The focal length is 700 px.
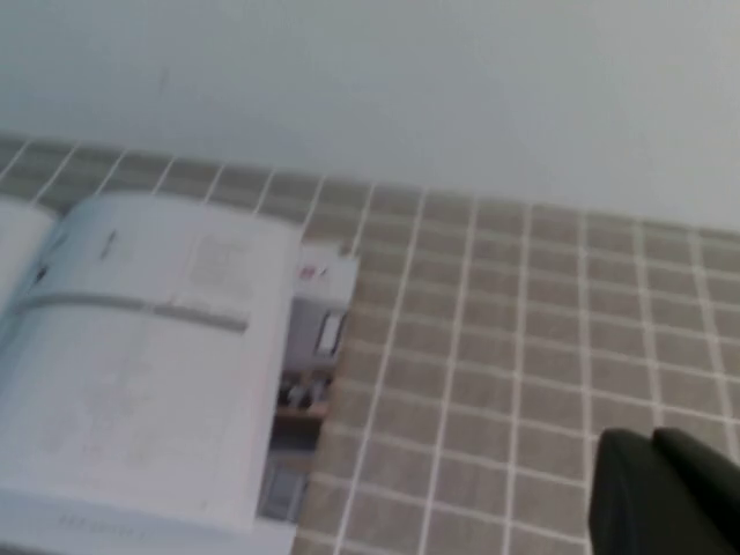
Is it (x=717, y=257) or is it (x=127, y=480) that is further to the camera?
(x=717, y=257)

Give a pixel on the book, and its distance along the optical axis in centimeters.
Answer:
[152,360], 48.9 centimeters

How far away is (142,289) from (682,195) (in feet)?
1.543

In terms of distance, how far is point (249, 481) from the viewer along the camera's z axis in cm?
43.1

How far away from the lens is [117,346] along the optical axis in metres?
0.496

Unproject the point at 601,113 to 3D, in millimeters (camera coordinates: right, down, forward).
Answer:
(194, -148, 584)

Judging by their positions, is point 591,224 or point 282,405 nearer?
point 282,405

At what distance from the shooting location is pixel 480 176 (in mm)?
655

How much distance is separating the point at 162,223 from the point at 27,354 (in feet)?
0.499

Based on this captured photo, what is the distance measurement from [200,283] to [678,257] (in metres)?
0.412

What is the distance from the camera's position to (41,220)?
1.991 feet

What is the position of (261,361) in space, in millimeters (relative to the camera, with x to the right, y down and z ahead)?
(-74, 48, 491)

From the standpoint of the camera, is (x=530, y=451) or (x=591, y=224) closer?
(x=530, y=451)

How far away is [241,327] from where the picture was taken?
0.512 metres

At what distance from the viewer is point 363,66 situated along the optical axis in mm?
588

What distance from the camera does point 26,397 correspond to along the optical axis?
1.532 feet

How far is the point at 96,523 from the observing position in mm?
409

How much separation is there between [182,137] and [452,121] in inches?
10.30
